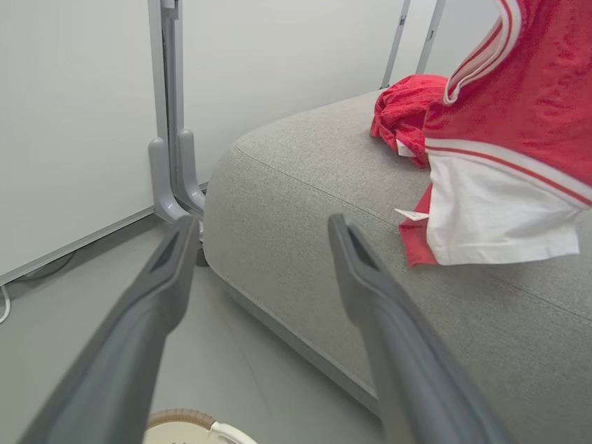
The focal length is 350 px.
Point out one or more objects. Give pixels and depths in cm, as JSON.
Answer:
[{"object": "plain garment", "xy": [407, 102], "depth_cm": 44.5}]

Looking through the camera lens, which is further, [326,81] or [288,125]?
[326,81]

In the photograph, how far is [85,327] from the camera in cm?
61.5

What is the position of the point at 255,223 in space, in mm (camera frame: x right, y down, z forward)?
(-57, 2, 483)

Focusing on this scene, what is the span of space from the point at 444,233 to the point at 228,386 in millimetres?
434

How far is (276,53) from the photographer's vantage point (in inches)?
35.77

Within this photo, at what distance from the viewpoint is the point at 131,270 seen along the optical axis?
74.5cm

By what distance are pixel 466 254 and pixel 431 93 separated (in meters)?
0.23

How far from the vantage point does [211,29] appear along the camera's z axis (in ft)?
2.32

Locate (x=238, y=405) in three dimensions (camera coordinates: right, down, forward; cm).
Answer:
(-9.1, 28.9, 55.1)

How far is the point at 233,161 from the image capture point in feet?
1.68

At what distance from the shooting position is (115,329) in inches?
2.72

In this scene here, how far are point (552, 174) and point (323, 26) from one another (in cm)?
95.5

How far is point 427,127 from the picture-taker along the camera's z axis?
355mm

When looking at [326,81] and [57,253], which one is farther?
[326,81]

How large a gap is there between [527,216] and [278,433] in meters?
0.46

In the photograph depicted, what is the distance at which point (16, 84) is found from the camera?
1.529 ft
